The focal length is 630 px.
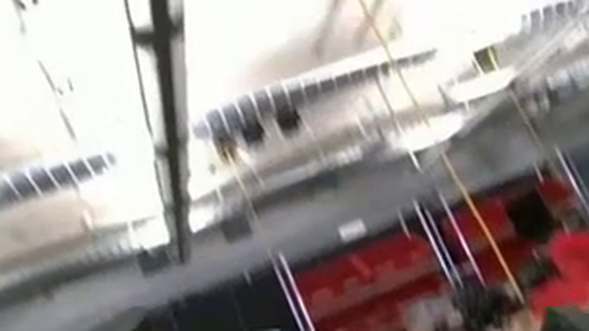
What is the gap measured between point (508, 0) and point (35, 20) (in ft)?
10.340

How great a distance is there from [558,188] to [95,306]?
3.357 meters

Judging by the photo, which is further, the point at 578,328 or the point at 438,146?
the point at 438,146

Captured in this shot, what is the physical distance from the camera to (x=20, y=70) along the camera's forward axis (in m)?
3.149

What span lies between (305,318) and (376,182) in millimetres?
1266

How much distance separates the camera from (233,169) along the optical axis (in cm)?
452.9

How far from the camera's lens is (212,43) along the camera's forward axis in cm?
356.9

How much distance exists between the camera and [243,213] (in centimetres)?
459.3

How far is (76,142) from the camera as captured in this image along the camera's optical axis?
12.553 feet

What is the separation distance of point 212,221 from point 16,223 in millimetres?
1322

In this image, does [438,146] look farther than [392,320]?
Yes

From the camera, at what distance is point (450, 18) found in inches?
173.76

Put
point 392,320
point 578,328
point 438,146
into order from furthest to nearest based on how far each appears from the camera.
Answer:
point 438,146 → point 392,320 → point 578,328

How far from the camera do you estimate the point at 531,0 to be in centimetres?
455.3

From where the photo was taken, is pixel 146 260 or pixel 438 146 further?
pixel 438 146

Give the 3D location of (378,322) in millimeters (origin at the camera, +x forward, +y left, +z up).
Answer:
(3976, -541, -1012)

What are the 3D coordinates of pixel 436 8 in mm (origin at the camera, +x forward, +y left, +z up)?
(4206, -925, 1012)

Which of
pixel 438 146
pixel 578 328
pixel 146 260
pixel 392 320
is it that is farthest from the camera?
pixel 438 146

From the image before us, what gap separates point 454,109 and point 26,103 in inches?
120.77

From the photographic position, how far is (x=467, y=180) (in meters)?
4.632

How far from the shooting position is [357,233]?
4558 mm

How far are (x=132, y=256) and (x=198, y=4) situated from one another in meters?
2.012

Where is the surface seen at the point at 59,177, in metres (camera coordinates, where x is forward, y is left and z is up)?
(3.830, 1.446, -0.075)
